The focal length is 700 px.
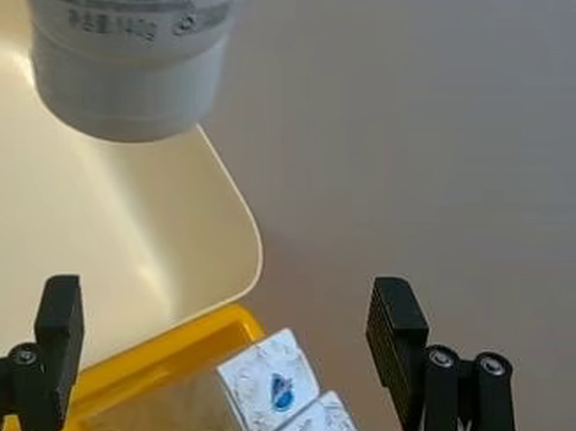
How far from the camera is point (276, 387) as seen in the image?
0.32 metres

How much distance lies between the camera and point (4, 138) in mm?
410

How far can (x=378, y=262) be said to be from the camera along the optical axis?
1.269ft

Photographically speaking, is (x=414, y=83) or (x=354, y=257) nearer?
(x=414, y=83)

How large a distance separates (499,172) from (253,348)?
144 mm

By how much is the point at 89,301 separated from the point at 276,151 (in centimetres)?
13.9

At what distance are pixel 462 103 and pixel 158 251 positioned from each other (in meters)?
0.21

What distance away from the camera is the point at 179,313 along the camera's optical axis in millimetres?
422

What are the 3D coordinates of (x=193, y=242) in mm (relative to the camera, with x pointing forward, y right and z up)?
(436, -60, -17)

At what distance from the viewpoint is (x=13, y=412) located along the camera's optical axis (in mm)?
141

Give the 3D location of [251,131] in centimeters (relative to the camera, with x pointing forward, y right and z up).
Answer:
(41.5, -2.2, 5.0)

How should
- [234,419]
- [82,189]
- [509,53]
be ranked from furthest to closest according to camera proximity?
[82,189] > [509,53] > [234,419]

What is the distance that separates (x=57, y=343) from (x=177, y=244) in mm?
292

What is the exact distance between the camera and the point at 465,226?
1.180 ft

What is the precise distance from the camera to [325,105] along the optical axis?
0.39m

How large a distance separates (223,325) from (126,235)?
4.61 inches

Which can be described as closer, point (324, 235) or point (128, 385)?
point (128, 385)

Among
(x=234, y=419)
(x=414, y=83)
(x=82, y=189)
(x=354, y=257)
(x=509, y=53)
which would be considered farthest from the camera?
(x=82, y=189)

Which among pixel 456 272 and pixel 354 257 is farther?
pixel 354 257

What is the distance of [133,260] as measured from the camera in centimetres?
43.9

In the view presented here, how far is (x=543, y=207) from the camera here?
340 mm

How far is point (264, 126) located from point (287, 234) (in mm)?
65

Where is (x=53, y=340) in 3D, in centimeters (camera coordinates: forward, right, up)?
(15.2, -5.2, -2.8)
